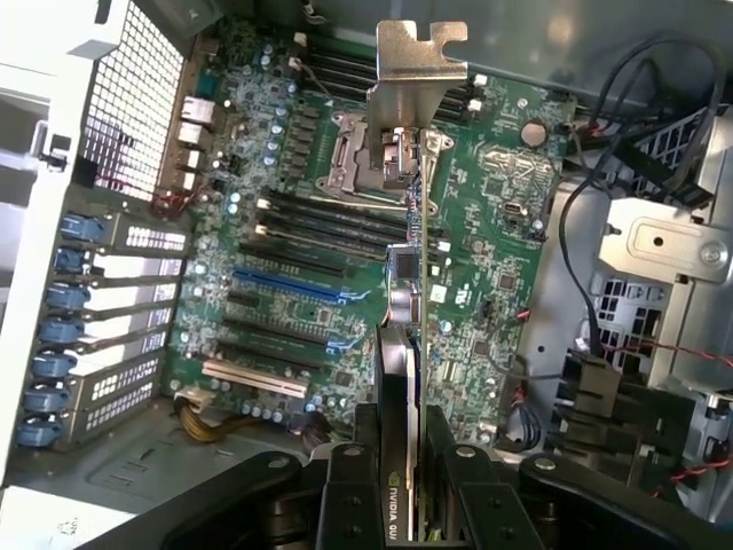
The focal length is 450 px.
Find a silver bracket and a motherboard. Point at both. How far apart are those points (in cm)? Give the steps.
Silver bracket: pixel (653, 241), depth ≈ 29.2 cm
Motherboard: pixel (283, 298), depth ≈ 37.5 cm
Offset in the image plane ≈ 25.8 cm
Depth offset = 37.5 - 29.2 = 8.3 cm
Straight-line distance = √(offset in the image plane² + depth offset²) = √(25.8² + 8.3²) = 27.1 cm
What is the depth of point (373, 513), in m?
0.083
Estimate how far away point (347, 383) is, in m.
0.375
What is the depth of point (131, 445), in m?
0.301
